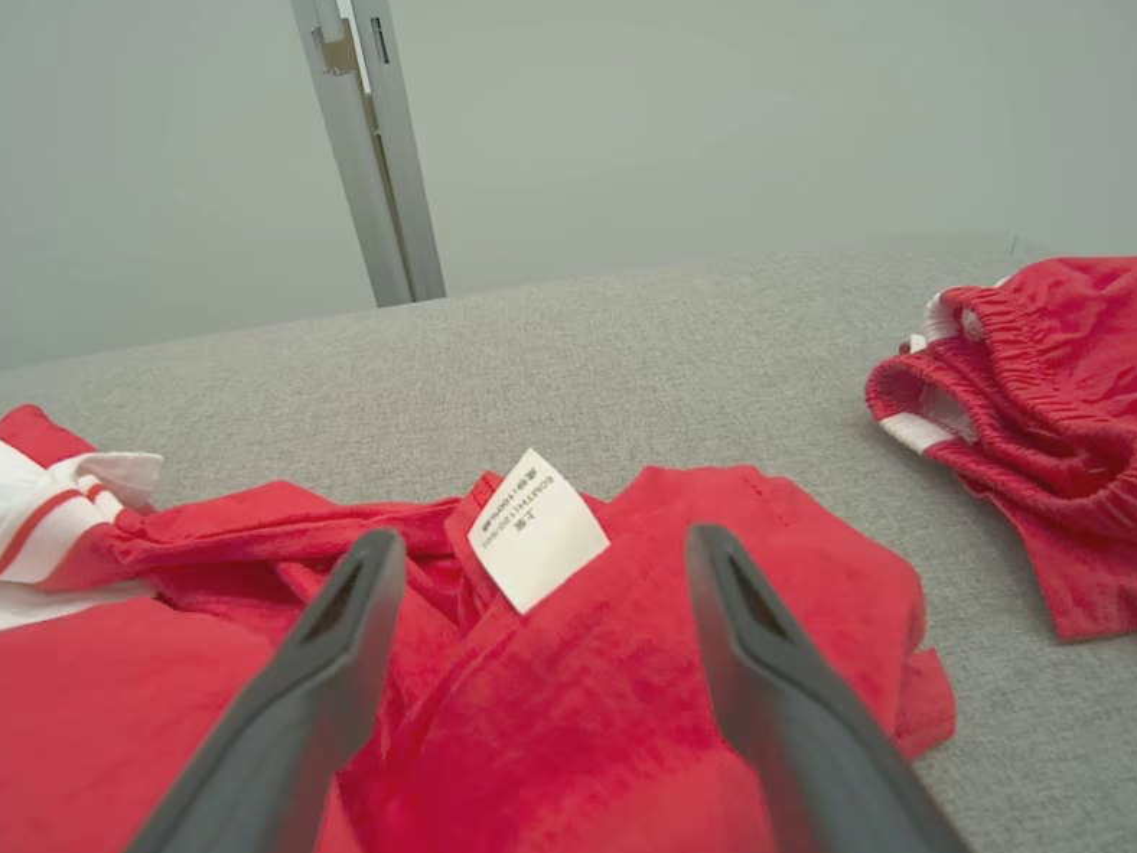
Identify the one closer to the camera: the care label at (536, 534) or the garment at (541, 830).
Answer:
The garment
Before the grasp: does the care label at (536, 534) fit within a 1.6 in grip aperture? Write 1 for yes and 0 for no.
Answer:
1
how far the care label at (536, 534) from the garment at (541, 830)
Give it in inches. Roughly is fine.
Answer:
About 2 in
